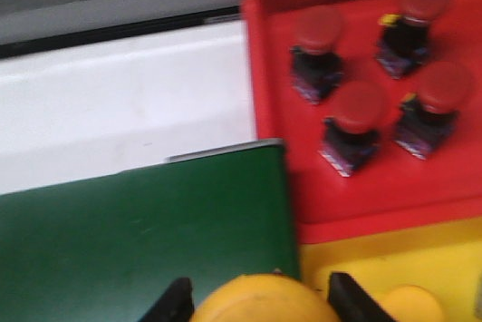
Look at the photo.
Determine the physical width of the red button at column 318, row 28.
A) 3.3 cm
B) 5.7 cm
C) 9.9 cm
D) 17.0 cm
A)
How far is the red button at column 318, row 28 from where the picture was taken?
A) 52.4 cm
B) 85.5 cm
C) 32.2 cm
C)
